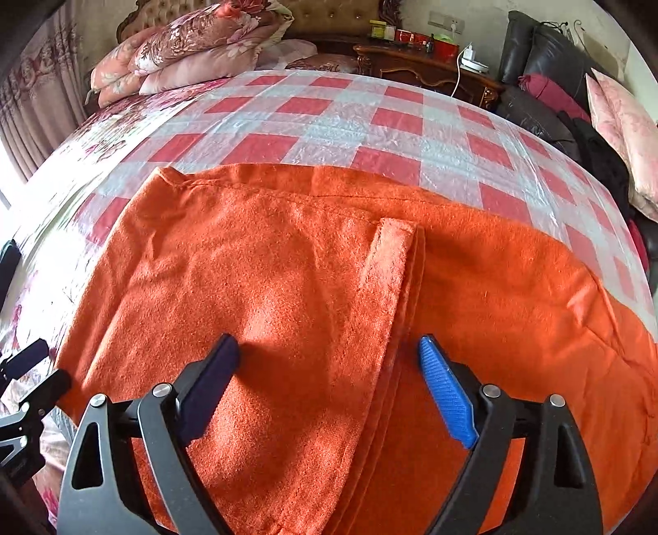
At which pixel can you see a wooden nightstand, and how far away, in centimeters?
(428, 69), 63.2 centimeters

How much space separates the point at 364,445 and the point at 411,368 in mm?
40

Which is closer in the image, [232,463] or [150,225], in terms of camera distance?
[232,463]

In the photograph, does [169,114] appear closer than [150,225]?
No

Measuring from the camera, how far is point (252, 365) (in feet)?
0.332

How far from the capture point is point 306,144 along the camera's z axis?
202 mm

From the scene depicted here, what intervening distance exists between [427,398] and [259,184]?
0.147 m

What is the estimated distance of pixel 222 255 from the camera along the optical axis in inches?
4.97

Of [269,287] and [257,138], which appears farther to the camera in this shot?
[257,138]

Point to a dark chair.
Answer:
(547, 62)

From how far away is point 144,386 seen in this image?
0.305ft

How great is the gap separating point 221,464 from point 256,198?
139mm

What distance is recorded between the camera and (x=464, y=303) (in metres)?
0.118

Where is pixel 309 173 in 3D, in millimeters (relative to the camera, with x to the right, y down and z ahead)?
(-14, -63, 149)

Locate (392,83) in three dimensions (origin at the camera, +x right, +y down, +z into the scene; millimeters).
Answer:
(96, -305, 314)

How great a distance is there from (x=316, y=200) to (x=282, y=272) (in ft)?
0.153

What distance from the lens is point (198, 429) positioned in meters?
0.064

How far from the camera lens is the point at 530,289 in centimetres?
11.9

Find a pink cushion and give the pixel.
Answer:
(624, 122)

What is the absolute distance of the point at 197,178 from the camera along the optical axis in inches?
5.79
